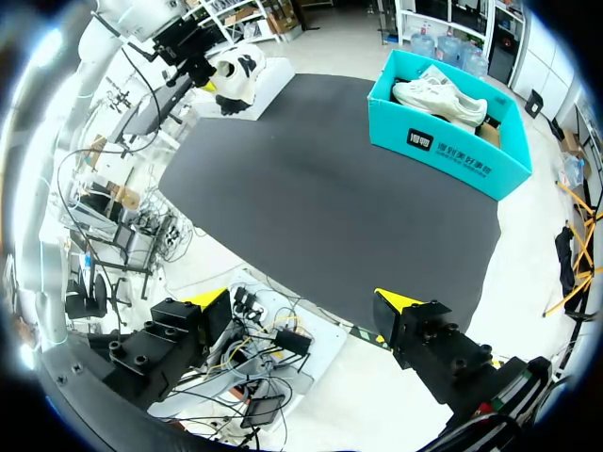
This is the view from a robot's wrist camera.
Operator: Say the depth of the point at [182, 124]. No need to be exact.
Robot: 234cm
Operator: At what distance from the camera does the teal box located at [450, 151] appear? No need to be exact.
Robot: 32cm
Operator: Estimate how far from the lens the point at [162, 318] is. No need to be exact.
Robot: 7cm
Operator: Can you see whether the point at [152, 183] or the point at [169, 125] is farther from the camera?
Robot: The point at [169, 125]
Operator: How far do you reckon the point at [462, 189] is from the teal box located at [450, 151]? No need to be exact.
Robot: 11cm
